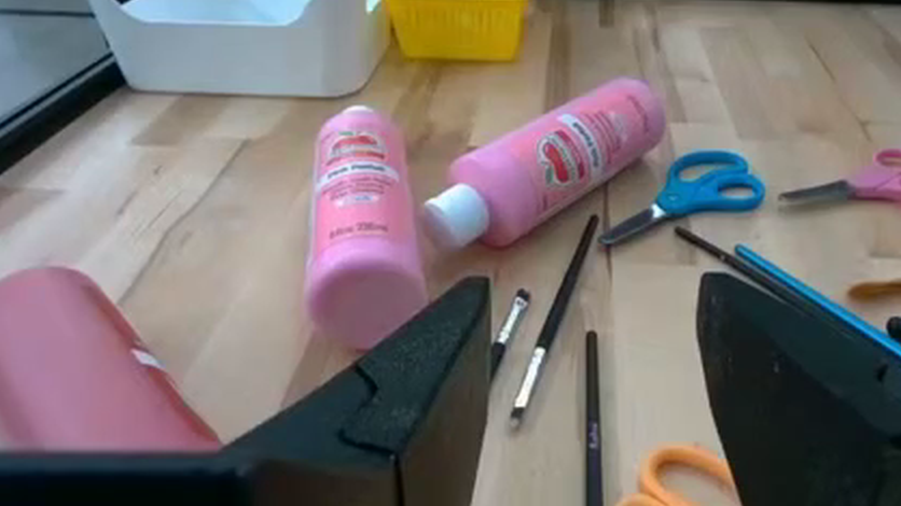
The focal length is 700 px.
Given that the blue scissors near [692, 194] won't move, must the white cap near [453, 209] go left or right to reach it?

Right.

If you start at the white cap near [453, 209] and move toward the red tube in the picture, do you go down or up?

Down.

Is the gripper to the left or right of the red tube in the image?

Right.

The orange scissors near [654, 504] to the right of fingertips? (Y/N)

Y.

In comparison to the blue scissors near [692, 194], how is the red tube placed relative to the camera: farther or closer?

Closer.

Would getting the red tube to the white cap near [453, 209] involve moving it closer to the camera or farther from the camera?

Farther.

